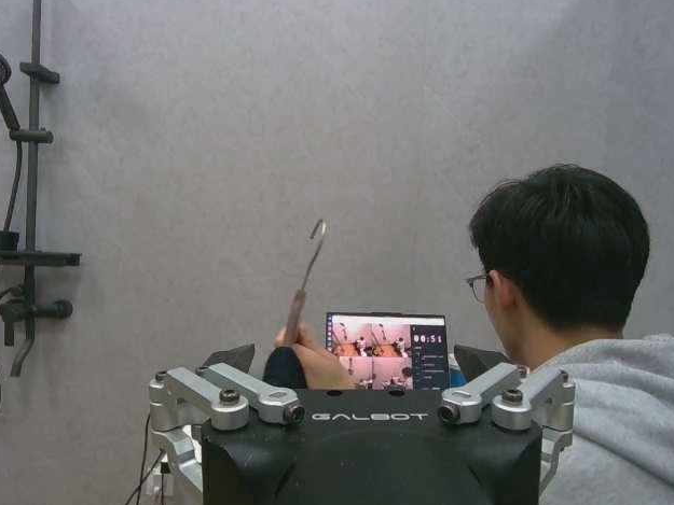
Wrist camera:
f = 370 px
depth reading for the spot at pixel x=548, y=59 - 1.27 m
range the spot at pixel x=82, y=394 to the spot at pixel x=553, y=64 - 1.95 m
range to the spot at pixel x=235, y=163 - 1.22 m
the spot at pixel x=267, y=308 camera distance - 1.25 m
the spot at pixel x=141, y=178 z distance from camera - 1.21 m
